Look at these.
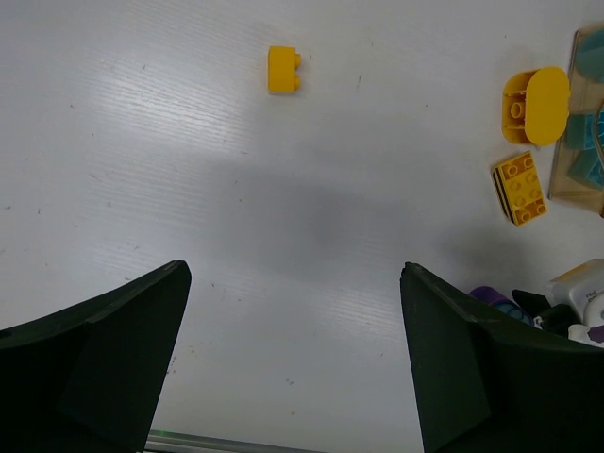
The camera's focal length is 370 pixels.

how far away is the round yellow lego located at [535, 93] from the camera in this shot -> approximately 30.2 cm
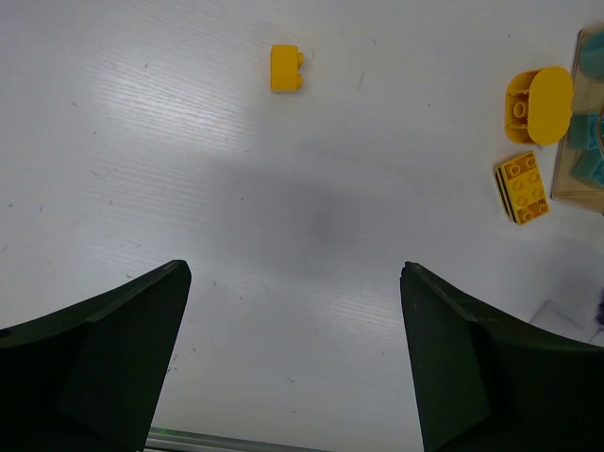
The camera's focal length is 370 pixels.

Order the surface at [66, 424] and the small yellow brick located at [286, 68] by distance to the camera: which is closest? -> the surface at [66, 424]
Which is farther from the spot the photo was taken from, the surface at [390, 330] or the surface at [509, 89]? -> the surface at [390, 330]
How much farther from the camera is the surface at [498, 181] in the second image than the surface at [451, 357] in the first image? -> 26.0 cm
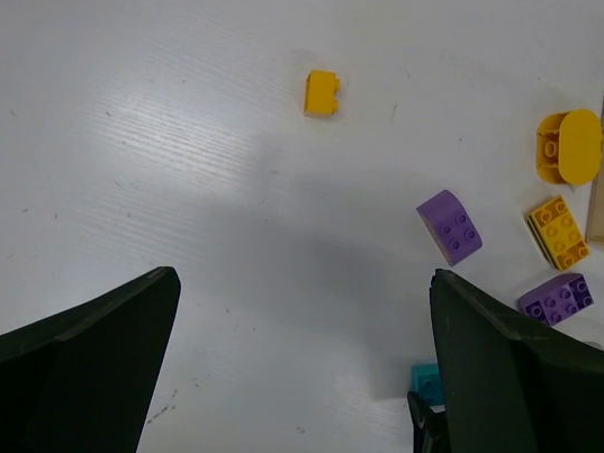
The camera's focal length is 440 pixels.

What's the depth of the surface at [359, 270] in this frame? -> approximately 38.6 cm
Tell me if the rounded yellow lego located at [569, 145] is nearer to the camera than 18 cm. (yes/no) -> no
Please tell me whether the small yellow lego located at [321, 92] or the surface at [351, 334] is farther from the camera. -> the surface at [351, 334]
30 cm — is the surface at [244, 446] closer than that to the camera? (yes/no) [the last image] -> no
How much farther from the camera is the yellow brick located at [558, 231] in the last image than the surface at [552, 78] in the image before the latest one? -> 8.2 cm
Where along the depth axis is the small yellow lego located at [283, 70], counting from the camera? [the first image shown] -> approximately 27.4 cm
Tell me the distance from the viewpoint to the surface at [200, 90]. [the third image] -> approximately 35.4 cm
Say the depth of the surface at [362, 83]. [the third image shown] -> approximately 36.6 cm
